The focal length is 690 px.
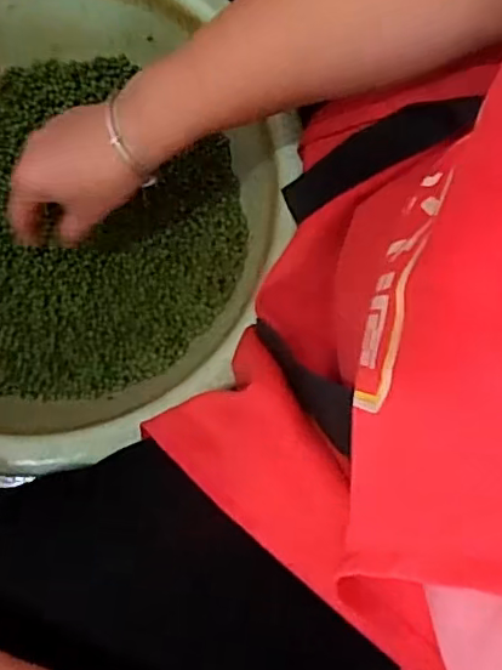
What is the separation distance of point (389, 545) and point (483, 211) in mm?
101

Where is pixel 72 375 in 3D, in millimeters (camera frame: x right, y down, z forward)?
(-144, 32, 549)

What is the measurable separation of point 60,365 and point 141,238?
0.403ft

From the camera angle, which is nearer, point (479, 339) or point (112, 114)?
point (479, 339)

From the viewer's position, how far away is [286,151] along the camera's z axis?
483 mm

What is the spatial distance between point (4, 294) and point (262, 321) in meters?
0.249

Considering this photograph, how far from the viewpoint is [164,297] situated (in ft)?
1.835

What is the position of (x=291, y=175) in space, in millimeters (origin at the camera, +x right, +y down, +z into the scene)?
(28, -112, 483)

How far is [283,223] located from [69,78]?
10.02 inches

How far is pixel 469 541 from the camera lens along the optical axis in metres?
0.190

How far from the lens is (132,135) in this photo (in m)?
0.390

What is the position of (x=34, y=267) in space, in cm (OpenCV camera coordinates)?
(-17.9, -5.6, 55.6)

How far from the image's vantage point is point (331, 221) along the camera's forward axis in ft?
1.370

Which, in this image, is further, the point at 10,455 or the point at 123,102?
the point at 10,455

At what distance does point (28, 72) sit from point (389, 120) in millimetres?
348

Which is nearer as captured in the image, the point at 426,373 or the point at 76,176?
the point at 426,373

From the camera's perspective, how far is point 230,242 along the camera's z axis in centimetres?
54.1

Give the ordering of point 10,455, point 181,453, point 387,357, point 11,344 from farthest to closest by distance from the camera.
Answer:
1. point 11,344
2. point 10,455
3. point 181,453
4. point 387,357

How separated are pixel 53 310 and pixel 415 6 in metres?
0.360

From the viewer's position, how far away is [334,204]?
1.379ft

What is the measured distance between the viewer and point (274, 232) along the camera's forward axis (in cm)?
48.7

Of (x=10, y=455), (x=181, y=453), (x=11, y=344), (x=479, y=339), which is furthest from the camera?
(x=11, y=344)

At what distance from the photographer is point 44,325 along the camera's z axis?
0.554 m
